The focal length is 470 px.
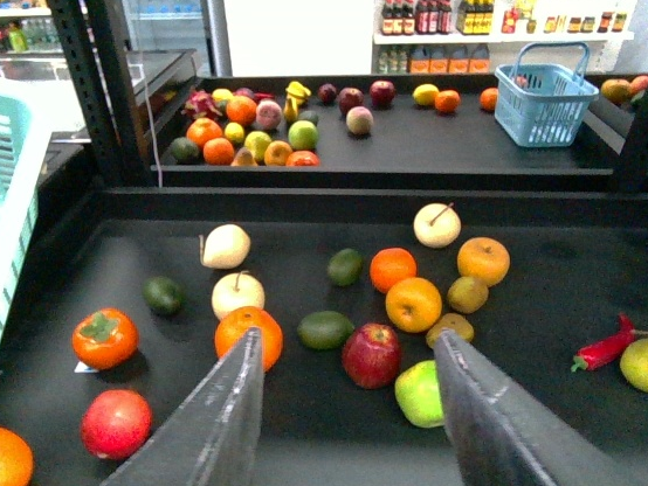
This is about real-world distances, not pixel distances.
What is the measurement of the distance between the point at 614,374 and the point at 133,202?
2.999ft

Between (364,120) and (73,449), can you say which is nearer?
(73,449)

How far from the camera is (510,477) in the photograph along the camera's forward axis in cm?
7.1

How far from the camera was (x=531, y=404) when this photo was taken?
0.073m

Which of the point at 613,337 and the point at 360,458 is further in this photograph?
the point at 613,337

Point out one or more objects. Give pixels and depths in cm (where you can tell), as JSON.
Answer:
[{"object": "raised lip", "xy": [401, 200]}, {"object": "green apple", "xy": [419, 391], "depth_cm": 57.1}, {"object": "red apple", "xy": [372, 354], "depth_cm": 61.5}, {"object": "small yellow fruit", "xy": [425, 95], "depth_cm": 163.9}, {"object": "red chilli", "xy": [602, 347], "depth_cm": 67.7}, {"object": "frame post", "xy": [98, 73], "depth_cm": 86.1}]

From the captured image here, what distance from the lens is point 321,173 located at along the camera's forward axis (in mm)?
1050

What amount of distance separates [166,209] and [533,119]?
1.018m

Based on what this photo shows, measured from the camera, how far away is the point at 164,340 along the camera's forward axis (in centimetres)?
72.0

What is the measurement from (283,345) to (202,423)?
2.161ft

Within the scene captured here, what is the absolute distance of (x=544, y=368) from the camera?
68.0 centimetres

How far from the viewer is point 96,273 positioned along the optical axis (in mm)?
855

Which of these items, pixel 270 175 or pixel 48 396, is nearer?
pixel 48 396

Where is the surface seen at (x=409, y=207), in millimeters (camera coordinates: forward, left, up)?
(970, -177, 74)

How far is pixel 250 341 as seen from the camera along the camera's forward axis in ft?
0.302

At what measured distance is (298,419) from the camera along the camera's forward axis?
608 millimetres

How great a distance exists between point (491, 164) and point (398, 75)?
2.131 ft

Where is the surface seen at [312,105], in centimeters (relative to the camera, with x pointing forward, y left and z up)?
(165.4, 4.0, 48.9)
